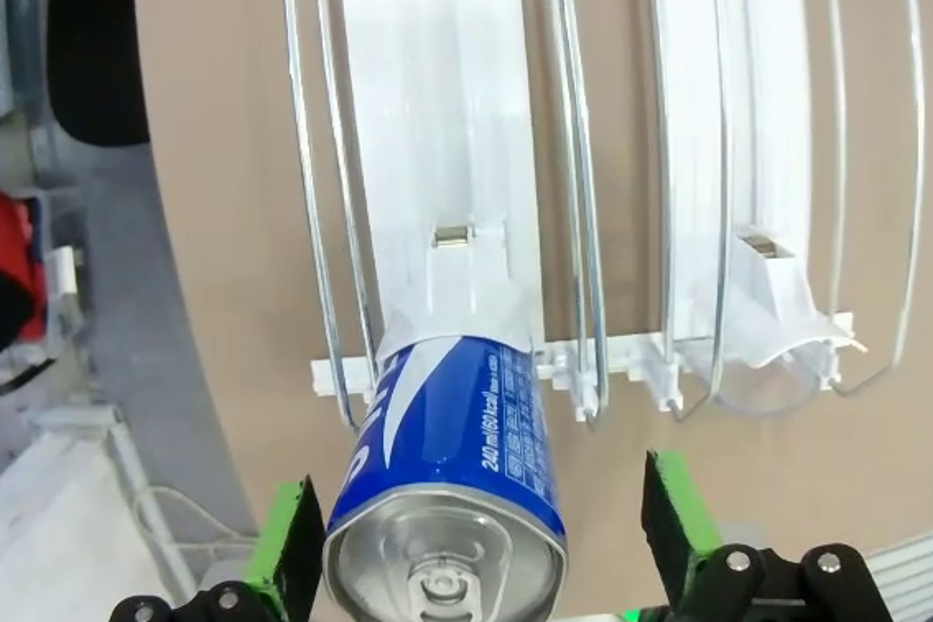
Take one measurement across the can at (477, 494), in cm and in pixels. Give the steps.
Real size ≈ 4.4 cm
Edges: (339, 494), (555, 494)
Size in the image = 555 − 339 = 216 px
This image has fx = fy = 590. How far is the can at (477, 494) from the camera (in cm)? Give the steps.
Depth = focal length × real size ÷ size in the image = 590 × 4.4 ÷ 216 = 12.0 cm
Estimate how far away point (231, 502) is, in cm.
139.4
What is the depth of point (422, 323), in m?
0.176
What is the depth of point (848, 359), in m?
0.250
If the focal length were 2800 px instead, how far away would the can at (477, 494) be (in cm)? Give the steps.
Depth = focal length × real size ÷ size in the image = 2800 × 4.4 ÷ 216 = 57.0 cm
